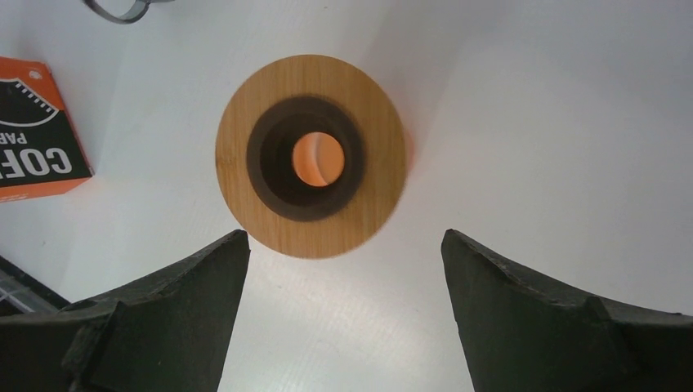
[request] tcp to the box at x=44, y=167 along the approach axis, how far
A: 156 mm B: 242 mm C: 377 mm D: 100 mm
[reply] A
[request] How far must I translate sideways so my jaws align with the box?
A: left by 296 mm B: right by 296 mm
[reply] A
